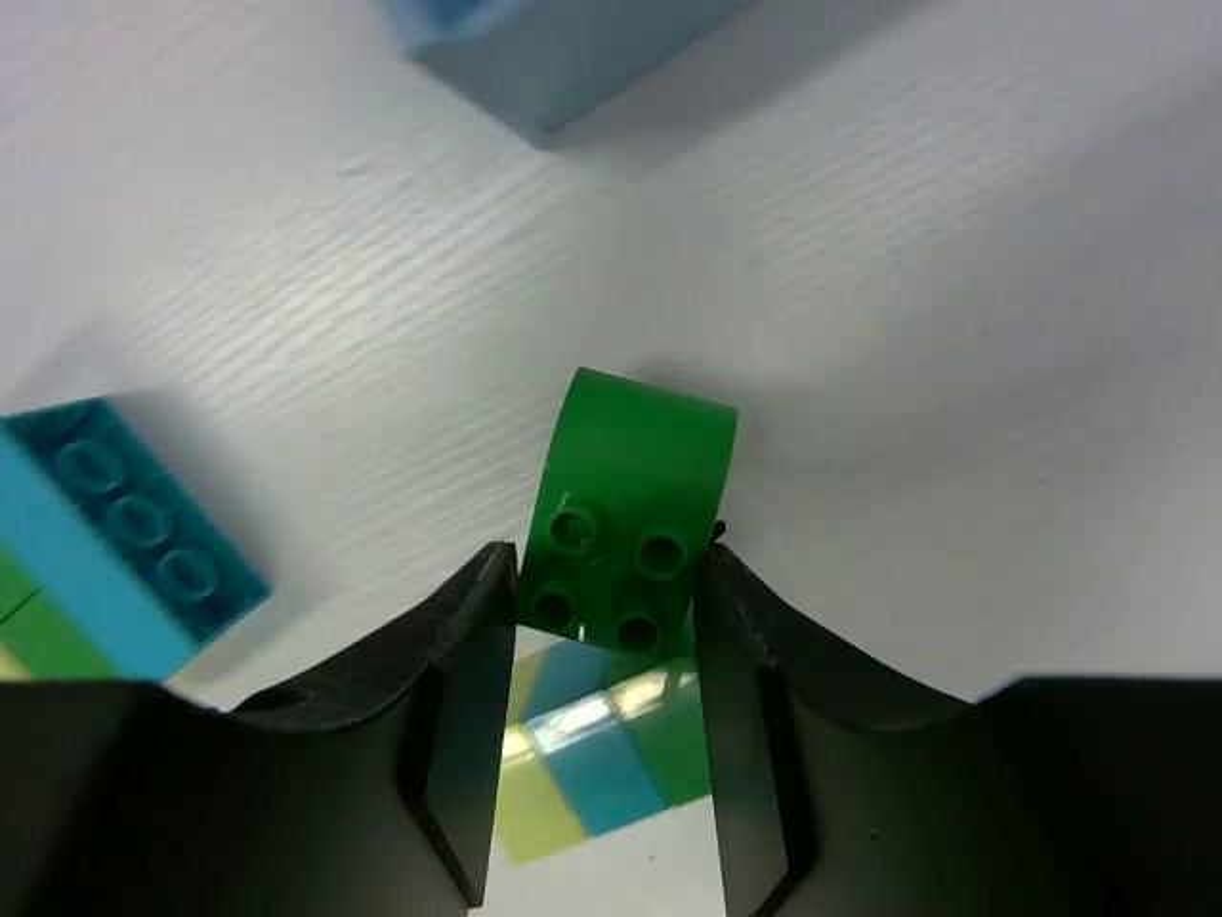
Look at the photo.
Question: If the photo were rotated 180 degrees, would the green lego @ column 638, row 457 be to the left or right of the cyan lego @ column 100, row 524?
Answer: left

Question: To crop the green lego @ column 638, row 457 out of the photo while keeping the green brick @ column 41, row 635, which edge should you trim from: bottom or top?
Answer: top

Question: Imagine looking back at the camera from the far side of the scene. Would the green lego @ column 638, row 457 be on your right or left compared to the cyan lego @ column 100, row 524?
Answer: left

